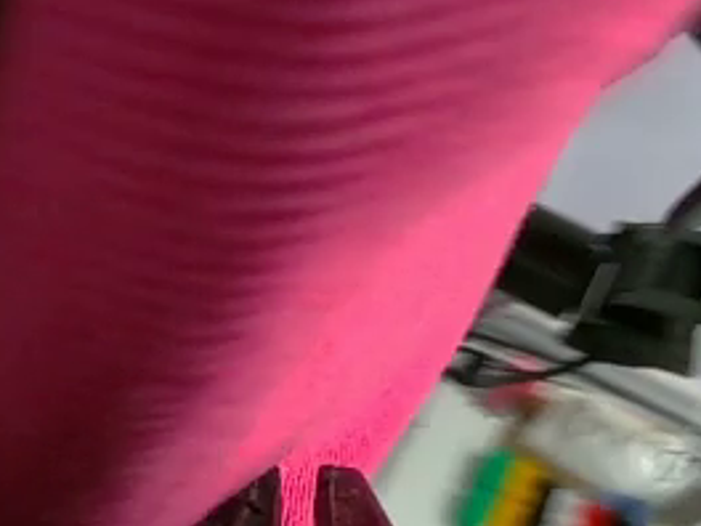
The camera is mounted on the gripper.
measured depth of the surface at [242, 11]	5.9cm
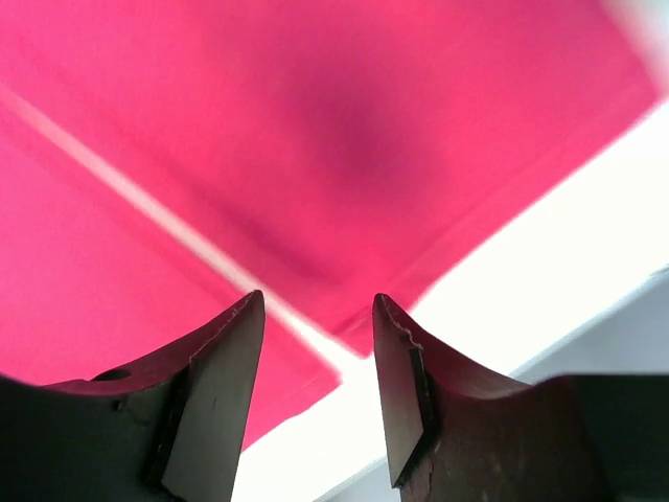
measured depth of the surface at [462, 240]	22.2cm
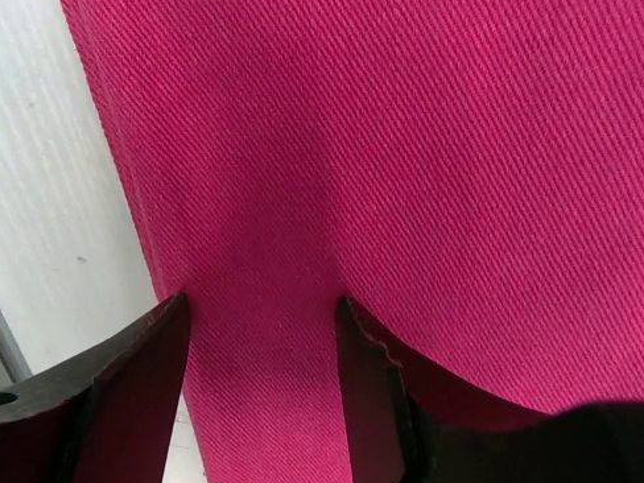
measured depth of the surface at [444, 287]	14.4cm
